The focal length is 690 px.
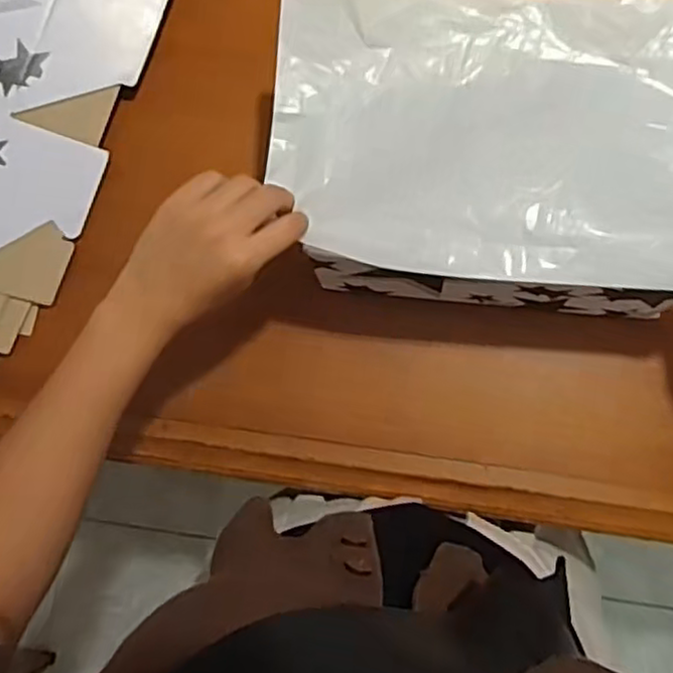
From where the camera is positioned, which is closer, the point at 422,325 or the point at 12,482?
the point at 12,482

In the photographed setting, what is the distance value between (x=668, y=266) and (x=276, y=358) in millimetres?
310

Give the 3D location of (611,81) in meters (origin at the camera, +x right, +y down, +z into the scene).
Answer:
(0.197, -0.184, 0.459)

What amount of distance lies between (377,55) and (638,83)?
189mm

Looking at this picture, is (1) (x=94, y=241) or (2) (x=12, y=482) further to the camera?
(1) (x=94, y=241)

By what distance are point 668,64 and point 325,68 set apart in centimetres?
24.5

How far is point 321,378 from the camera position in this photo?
58.2 centimetres

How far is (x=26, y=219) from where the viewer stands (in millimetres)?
585

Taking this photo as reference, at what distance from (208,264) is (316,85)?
171 mm

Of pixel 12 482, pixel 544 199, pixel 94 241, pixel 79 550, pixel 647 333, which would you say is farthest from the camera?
pixel 79 550

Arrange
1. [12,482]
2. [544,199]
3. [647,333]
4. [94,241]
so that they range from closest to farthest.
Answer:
1. [12,482]
2. [544,199]
3. [647,333]
4. [94,241]

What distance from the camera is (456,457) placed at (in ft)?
1.86

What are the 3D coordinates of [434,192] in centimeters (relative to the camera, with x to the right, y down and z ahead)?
(6.9, -10.2, 46.6)

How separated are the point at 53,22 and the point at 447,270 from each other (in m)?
0.40

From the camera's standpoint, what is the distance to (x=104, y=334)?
410 mm

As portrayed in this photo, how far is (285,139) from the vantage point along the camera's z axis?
0.48 m

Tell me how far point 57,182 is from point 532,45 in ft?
1.33

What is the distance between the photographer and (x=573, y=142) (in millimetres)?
455

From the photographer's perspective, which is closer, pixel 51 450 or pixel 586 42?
pixel 51 450

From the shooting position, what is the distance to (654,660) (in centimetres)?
118.3

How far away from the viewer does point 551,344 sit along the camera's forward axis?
55.6 centimetres

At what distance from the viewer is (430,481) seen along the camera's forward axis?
0.57 m

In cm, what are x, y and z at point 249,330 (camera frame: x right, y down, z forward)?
(-7.1, -0.9, 58.1)
